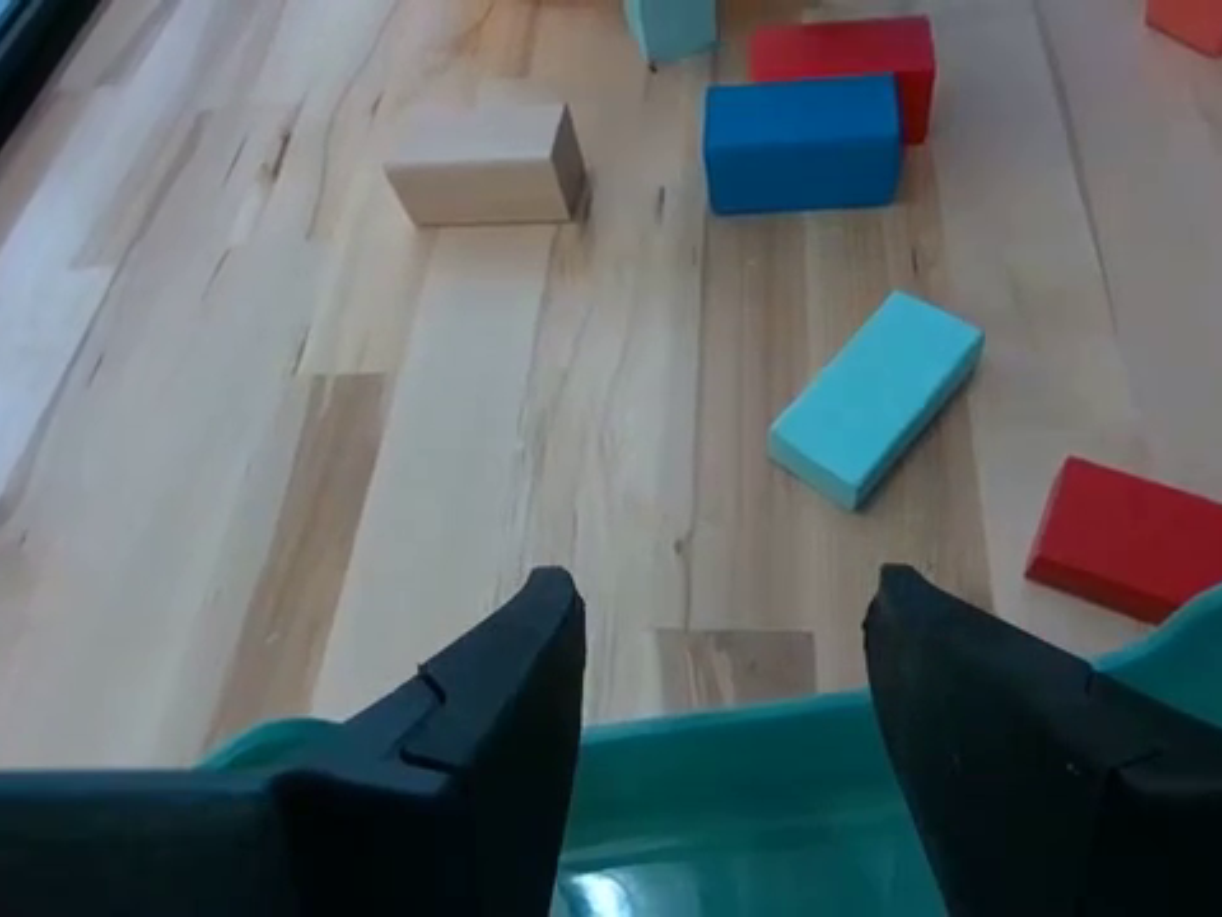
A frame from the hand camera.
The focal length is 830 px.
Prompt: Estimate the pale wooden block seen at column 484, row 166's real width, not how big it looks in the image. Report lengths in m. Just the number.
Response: 0.040

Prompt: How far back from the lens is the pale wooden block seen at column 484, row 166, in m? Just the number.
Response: 0.273

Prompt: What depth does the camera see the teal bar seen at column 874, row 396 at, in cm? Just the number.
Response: 21.9

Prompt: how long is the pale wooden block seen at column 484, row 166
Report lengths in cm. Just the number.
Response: 6.7

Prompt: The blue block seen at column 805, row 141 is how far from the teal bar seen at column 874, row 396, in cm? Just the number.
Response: 8.9

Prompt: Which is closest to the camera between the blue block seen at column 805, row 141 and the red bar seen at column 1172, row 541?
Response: red bar

